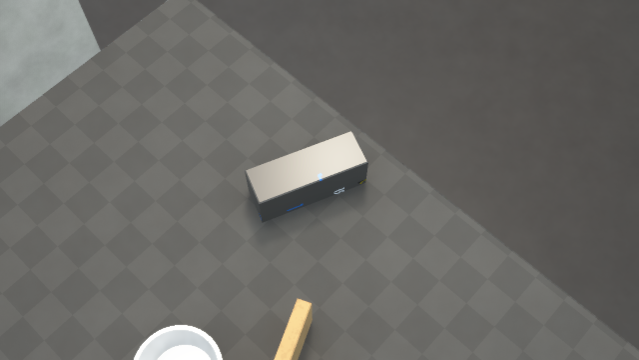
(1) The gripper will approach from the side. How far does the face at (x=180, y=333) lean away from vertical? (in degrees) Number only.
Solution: 14
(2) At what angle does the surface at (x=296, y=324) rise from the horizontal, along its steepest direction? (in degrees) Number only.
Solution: 1
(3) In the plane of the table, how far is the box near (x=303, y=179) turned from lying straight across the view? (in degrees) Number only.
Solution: 23
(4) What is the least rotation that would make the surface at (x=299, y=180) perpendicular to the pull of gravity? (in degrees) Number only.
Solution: 1
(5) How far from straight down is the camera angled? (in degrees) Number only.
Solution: 27
